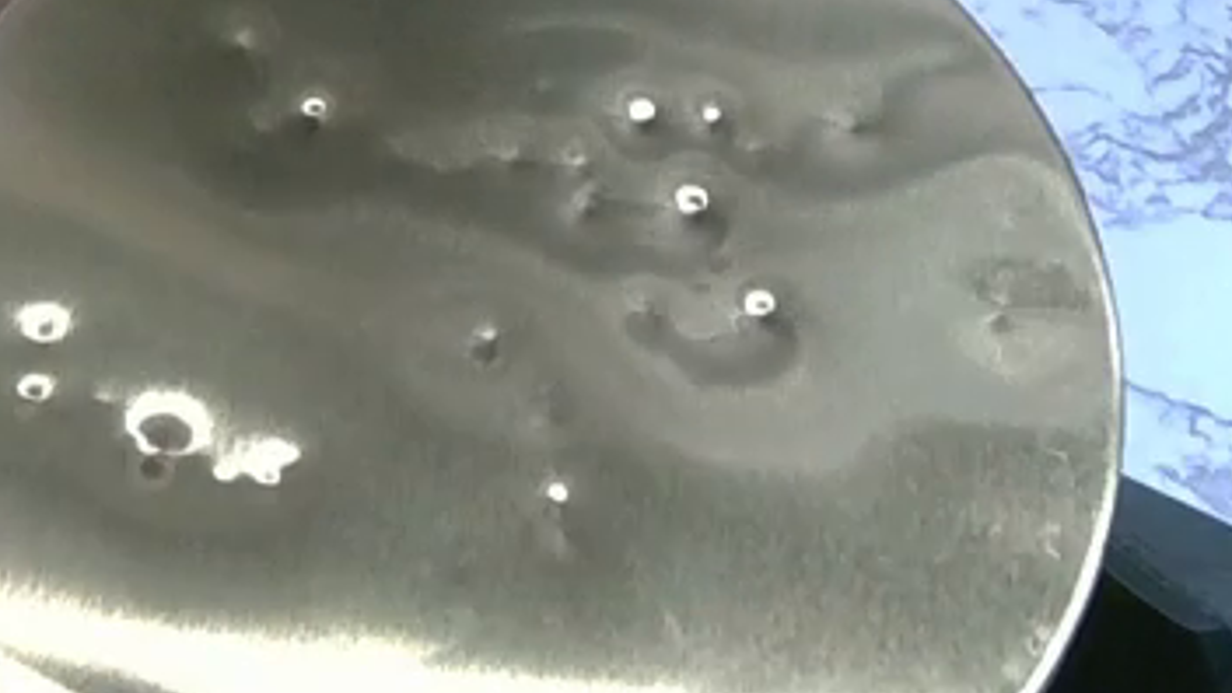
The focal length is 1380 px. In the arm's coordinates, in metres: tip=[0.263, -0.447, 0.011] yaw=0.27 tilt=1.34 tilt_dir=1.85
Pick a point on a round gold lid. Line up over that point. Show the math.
Round gold lid: at (481, 341)
Going straight down, the gripper lands at: (491, 393)
Error right in the image ≈ 0.004 m
Error up in the image ≈ -0.020 m (as if seen from straight overhead; perspective puts the point's pixel above the landing spot)
Image right, in the arm's axes = (cos(yaw), sin(yaw)) = (cos(0.27), sin(0.27)) = (0.964, 0.267)
Image up, in the arm's axes = (-sin(yaw), cos(yaw)) = (-0.267, 0.964)
Move = error right × image right + error up × image up = 0.004 × (0.964, 0.267) + (-0.020) × (-0.267, 0.964) = (0.009, -0.018) m
New position = tip + move = (0.263, -0.447) + (0.009, -0.018) = (0.272, -0.465) m
Distance to move = √(0.009² + (-0.018)²) = 0.02012 m
Lined up already (within 0.02 m)? 0.02012 ≥ 0.02, so no
